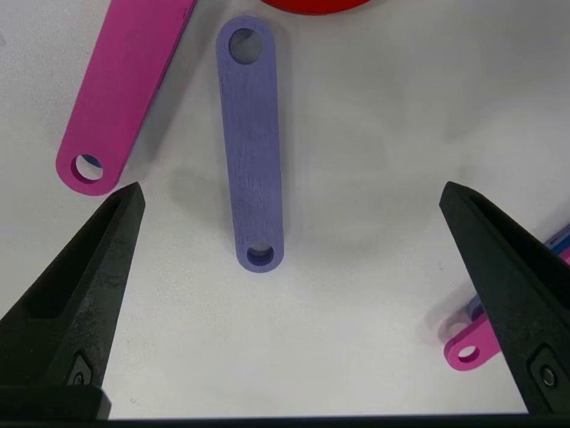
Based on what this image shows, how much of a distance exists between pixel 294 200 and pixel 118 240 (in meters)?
0.066

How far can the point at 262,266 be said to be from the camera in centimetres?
14.7

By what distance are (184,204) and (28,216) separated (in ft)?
0.186

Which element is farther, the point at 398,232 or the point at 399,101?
the point at 398,232

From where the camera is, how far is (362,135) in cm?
13.6

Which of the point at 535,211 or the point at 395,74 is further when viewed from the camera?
the point at 535,211

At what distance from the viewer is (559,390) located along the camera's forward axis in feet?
0.259

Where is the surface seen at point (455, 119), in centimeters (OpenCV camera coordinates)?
(6.0, -3.3, 13.7)

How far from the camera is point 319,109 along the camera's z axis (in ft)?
0.428

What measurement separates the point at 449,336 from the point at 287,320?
76 mm

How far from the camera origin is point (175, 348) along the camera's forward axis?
0.539 ft

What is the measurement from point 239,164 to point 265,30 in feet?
0.141

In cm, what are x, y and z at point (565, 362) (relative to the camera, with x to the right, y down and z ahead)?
(5.4, 2.9, 7.6)

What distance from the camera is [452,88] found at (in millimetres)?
133

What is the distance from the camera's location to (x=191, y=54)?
11.9 centimetres

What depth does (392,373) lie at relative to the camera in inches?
7.24

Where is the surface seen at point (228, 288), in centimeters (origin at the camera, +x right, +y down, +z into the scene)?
(-2.3, 3.0, 15.5)

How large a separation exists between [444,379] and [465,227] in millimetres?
110

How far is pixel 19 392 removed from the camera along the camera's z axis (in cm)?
5.8

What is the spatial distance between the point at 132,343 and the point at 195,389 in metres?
0.038

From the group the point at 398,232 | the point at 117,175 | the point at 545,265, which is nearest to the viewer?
the point at 545,265

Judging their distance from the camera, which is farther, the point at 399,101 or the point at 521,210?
the point at 521,210

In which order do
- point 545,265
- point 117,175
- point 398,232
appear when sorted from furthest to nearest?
1. point 398,232
2. point 117,175
3. point 545,265
